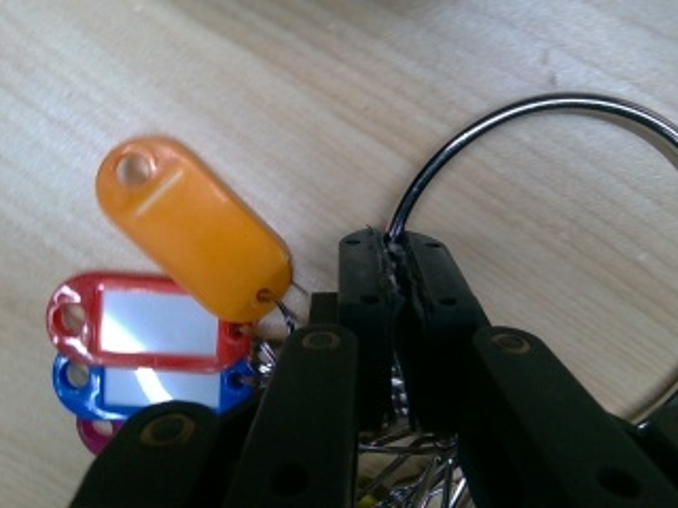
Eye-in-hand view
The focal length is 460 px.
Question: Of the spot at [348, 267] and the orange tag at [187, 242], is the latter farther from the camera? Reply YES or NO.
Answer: YES

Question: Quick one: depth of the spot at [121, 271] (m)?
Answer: 0.109 metres

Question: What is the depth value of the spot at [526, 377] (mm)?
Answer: 62 millimetres

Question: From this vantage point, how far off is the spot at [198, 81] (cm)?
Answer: 9.9 centimetres

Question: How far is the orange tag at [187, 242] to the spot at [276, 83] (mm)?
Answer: 39 millimetres

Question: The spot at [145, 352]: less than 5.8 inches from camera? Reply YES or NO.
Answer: YES

